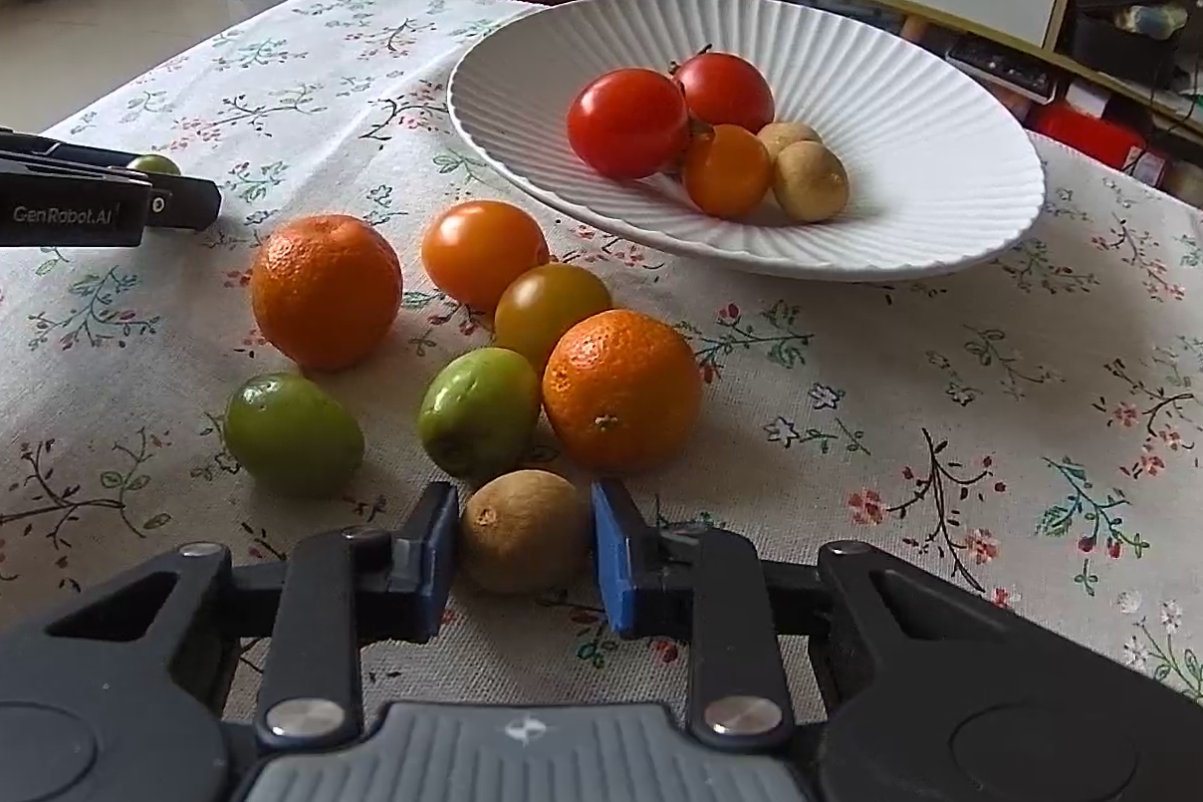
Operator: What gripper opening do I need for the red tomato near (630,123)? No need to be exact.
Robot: 4 cm.
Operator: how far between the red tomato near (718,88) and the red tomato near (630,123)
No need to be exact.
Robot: 6 cm.
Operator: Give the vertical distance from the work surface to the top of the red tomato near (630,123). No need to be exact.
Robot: 5 cm.
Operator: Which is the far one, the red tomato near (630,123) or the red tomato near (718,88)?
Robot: The red tomato near (718,88).
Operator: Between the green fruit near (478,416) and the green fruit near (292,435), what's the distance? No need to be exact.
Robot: 4 cm.
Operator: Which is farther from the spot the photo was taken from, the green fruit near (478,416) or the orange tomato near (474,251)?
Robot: The orange tomato.
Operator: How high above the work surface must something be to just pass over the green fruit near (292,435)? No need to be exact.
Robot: 2 cm.
